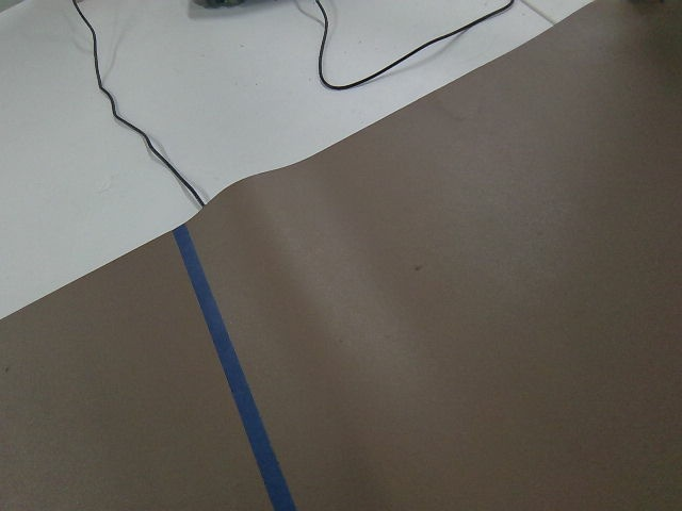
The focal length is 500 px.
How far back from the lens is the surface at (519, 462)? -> Depth: 0.226 m.
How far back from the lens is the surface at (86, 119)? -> Depth: 0.594 m.
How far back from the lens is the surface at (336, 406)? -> Depth: 0.257 m.
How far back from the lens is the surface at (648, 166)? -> Depth: 0.288 m.
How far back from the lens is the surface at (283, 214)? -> Depth: 0.326 m.
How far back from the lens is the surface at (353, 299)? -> Depth: 0.285 m.
